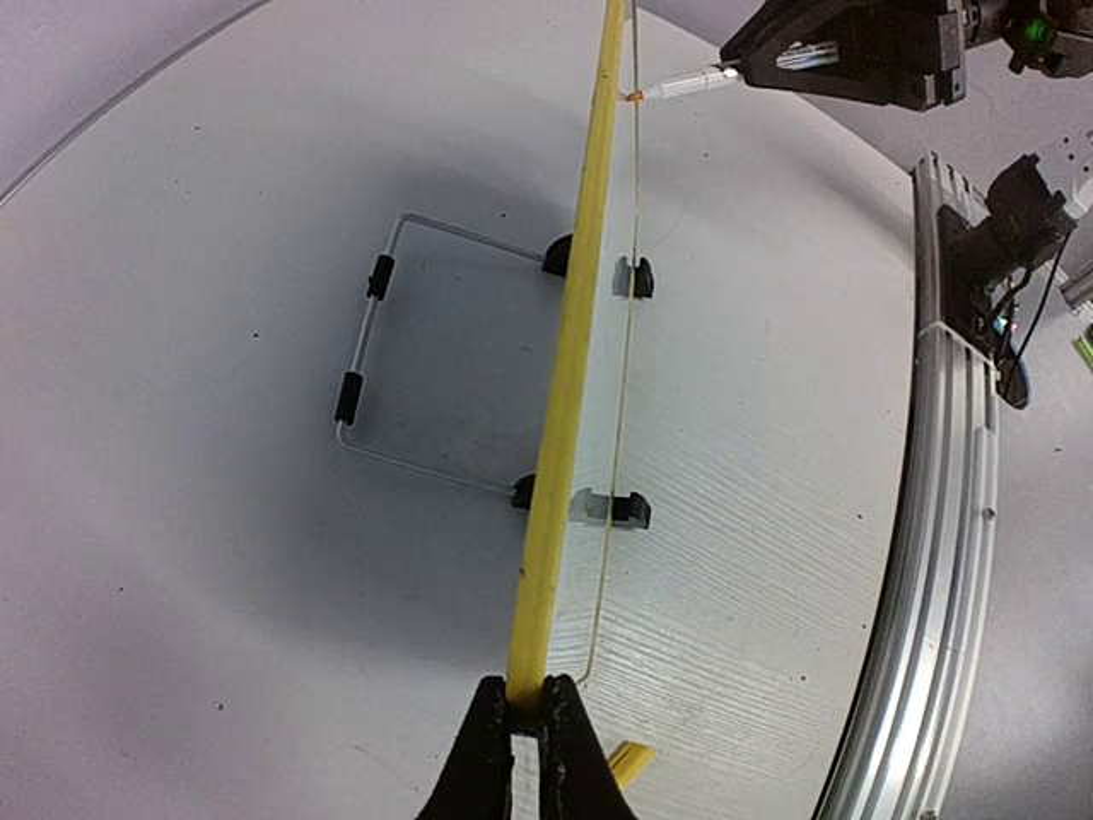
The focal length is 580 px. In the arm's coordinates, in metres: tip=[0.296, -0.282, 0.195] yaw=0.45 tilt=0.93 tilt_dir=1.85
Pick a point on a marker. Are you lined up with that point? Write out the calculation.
Marker: pixel (803, 58)
Spot straight below the gripper: (449, 679)
Offset right in the image ≈ 0.119 m
Offset up in the image ≈ 0.229 m
Image right, in the arm's axes = (cos(yaw), sin(yaw)) = (cos(0.45), sin(0.45)) = (0.900, 0.435)
Image up, in the arm's axes = (-sin(yaw), cos(yaw)) = (-0.435, 0.900)
Move = offset right × image right + offset up × image up = 0.119 × (0.900, 0.435) + 0.229 × (-0.435, 0.900) = (0.007, 0.258) m
New position = tip + move = (0.296, -0.282) + (0.007, 0.258) = (0.303, -0.024) m
Distance to move = √(0.007² + 0.258²) = 0.258 m
Lined up (within 0.02 m)? 0.258 ≥ 0.02, so no
